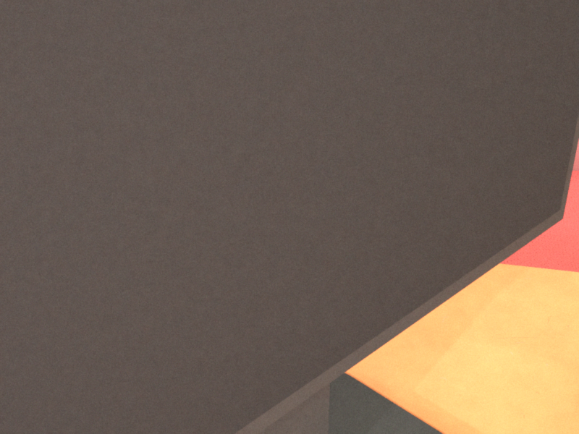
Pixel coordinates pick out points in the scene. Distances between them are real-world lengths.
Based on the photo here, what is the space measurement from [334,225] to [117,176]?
13.1 centimetres

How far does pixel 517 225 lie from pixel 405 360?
13.7 cm

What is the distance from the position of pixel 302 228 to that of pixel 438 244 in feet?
0.410

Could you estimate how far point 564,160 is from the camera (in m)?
0.544

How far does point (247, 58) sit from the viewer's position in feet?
0.984

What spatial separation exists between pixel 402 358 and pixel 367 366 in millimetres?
28

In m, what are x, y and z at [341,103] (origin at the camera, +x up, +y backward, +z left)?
(0.049, -0.349, -0.023)

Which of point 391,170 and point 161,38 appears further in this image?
point 391,170

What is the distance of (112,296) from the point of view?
294 millimetres

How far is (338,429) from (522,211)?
0.185m

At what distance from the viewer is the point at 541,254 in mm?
2320

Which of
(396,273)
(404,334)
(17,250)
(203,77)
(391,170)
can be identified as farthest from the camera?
(404,334)

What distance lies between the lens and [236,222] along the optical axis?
328 millimetres

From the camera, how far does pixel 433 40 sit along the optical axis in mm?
382

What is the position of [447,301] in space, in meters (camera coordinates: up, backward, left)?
(-0.069, -0.659, -0.129)

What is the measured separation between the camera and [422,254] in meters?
0.449

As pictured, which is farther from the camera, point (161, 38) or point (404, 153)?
point (404, 153)

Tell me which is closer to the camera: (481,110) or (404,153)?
(404,153)

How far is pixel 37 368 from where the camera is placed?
280mm

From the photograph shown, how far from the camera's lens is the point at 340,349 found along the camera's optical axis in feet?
1.384

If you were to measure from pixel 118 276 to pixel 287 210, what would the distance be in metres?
0.087

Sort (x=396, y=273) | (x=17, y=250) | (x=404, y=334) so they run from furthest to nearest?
1. (x=404, y=334)
2. (x=396, y=273)
3. (x=17, y=250)

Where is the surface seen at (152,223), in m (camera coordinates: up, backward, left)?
(-0.003, -0.295, 0.050)
